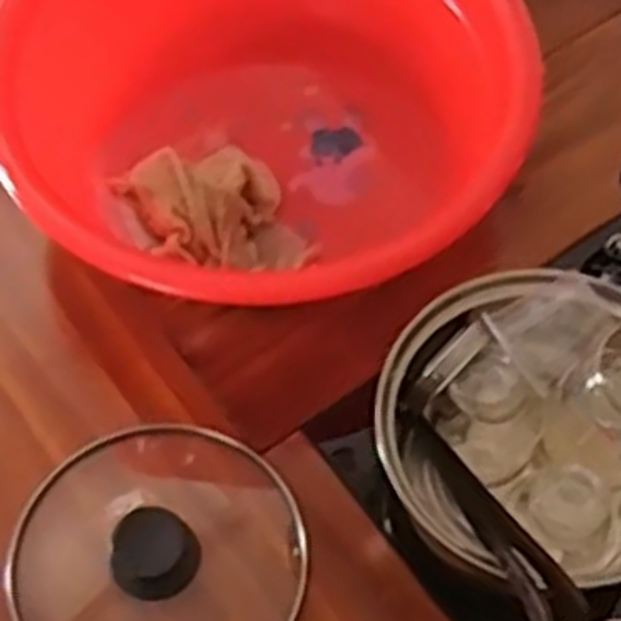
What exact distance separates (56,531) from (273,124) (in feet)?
0.947

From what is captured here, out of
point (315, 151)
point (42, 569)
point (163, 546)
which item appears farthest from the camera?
point (315, 151)

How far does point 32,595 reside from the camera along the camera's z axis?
23.69 inches

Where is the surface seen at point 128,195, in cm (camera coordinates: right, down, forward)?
(-10.9, -6.9, 65.7)

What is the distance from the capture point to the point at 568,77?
0.729 meters

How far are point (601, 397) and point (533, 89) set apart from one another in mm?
178

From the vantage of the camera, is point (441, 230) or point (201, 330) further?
point (201, 330)

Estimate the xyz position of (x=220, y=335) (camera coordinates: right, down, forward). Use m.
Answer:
(-0.053, 0.015, 0.632)

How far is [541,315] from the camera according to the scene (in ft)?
1.724

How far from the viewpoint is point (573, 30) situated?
2.456ft

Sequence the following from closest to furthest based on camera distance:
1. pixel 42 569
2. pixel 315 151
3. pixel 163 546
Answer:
pixel 163 546
pixel 42 569
pixel 315 151

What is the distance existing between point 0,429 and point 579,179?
387 millimetres

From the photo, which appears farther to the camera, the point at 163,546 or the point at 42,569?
the point at 42,569

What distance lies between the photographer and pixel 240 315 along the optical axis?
24.99 inches

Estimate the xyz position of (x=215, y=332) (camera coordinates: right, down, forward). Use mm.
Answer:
(-56, 13, 633)

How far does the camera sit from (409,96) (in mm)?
693

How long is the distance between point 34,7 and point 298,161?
0.179 metres

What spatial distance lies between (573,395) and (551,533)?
0.074 m

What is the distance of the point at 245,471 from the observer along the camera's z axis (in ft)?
1.978

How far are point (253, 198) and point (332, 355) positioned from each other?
0.360 feet

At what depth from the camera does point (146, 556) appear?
1.724ft

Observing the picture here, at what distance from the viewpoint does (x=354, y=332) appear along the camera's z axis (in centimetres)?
62.4
